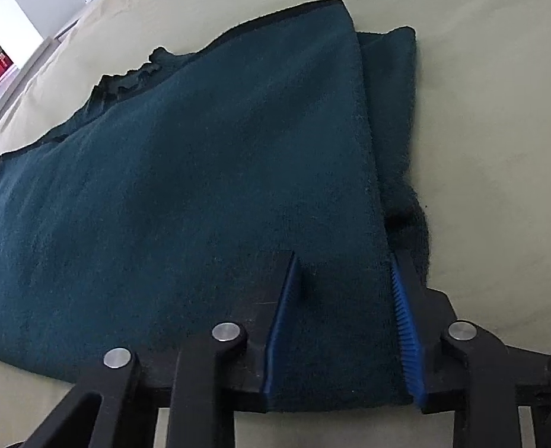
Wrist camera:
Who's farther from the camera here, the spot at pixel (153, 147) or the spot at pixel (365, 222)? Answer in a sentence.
Of the pair the spot at pixel (153, 147) and the spot at pixel (365, 222), the one farther out is the spot at pixel (153, 147).

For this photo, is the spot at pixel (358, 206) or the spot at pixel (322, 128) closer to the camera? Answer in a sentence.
Between the spot at pixel (358, 206) and the spot at pixel (322, 128), the one more in the foreground is the spot at pixel (358, 206).

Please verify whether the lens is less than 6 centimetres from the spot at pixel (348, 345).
No

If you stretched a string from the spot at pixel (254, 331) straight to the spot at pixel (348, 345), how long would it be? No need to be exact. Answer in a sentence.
A straight line from the spot at pixel (254, 331) to the spot at pixel (348, 345) would be 4 centimetres long.

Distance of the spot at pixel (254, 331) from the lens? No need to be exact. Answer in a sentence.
From the lens, the spot at pixel (254, 331) is about 8 centimetres away.

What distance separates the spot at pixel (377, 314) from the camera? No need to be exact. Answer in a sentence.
The z-distance from the camera to the spot at pixel (377, 314) is 11 centimetres.

